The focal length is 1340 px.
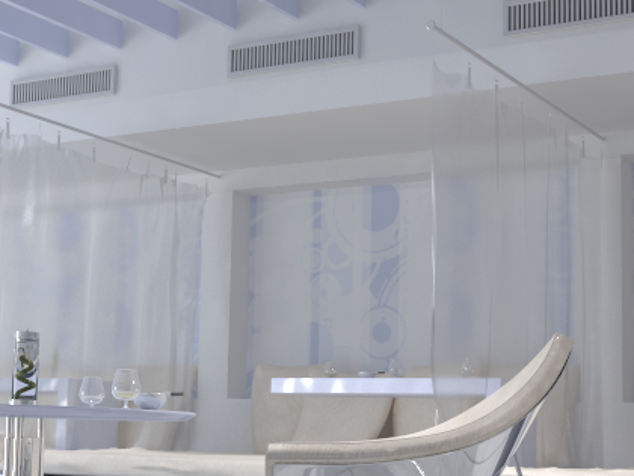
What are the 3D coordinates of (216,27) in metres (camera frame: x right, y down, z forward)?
(-0.50, -1.03, 6.60)

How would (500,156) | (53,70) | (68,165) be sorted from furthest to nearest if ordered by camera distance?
(53,70) → (68,165) → (500,156)

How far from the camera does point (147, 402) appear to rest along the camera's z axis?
3.13m

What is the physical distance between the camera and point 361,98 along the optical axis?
615 centimetres

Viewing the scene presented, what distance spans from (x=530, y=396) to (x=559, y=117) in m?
3.45

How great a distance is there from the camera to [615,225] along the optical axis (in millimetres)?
6539

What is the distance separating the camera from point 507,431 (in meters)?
2.98

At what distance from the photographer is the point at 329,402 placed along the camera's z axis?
273 inches

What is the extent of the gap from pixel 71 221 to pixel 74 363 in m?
0.69

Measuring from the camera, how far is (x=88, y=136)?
6.90 m

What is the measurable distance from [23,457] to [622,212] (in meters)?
4.11

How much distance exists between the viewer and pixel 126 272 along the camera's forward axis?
681 cm

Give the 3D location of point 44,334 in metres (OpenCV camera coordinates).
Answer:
(-1.29, 0.46, 6.26)

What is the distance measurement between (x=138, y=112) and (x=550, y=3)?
213 centimetres

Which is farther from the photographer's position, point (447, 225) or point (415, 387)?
point (415, 387)

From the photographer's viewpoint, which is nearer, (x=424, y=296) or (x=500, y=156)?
(x=500, y=156)

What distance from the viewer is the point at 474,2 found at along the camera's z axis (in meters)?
5.95

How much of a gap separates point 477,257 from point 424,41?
1.30 meters

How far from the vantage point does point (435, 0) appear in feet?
19.8

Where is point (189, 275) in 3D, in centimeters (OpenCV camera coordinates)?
(-71, 21, 736)

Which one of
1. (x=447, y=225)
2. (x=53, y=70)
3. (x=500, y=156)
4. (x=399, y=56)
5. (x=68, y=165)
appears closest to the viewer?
(x=447, y=225)

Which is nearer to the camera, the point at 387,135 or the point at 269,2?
the point at 269,2

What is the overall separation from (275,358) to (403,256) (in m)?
0.96
